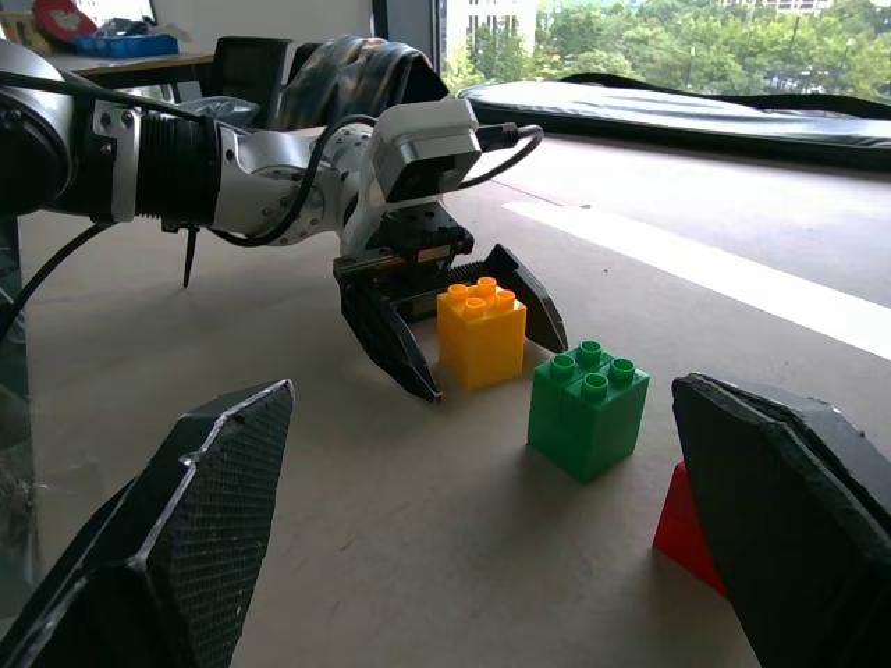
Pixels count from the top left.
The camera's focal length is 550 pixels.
Give me the depth of the green cube. Report lengths in centimeters. 19.9
What's the minimum gripper opening that fits around the green cube (centimeters)? 4.3
